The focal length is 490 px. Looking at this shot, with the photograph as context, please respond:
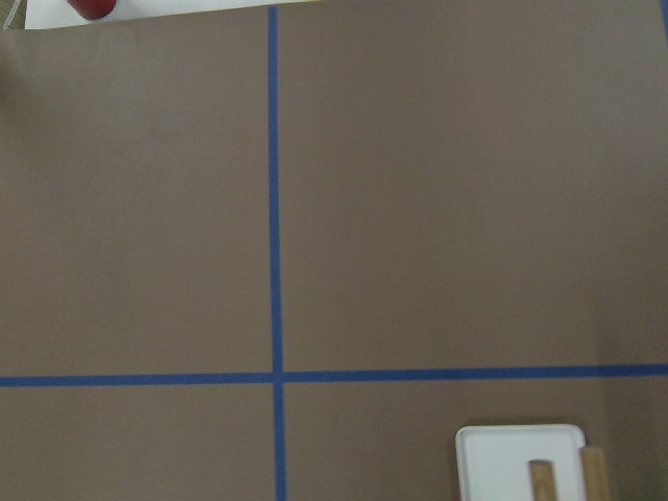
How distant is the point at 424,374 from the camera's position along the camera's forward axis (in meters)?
0.446

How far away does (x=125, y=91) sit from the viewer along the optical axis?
535 mm

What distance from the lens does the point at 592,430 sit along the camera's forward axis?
42.1cm

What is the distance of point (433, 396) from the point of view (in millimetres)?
442

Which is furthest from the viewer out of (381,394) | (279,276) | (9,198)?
(9,198)

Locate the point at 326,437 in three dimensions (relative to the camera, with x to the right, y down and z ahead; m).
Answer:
(-0.008, 0.170, 0.447)

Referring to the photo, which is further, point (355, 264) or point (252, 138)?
point (252, 138)

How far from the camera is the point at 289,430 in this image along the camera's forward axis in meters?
0.452

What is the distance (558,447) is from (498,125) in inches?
11.85

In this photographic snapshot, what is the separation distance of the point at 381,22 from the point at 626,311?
0.372 metres

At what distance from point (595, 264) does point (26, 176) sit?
1.939 ft

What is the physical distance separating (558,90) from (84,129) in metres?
0.499

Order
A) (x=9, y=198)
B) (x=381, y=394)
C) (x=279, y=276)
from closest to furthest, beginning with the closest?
(x=381, y=394), (x=279, y=276), (x=9, y=198)

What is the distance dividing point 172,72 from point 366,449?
1.439ft

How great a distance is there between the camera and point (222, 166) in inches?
19.88

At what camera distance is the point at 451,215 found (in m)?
0.467

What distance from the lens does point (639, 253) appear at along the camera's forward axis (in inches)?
17.36

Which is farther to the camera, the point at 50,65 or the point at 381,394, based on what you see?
the point at 50,65

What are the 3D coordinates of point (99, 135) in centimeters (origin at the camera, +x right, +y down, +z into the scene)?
(-25.6, -12.9, 52.9)

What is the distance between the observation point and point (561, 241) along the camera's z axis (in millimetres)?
451

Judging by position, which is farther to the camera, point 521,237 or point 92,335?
point 92,335

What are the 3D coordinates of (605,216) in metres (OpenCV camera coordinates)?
(0.252, -0.034, 0.450)
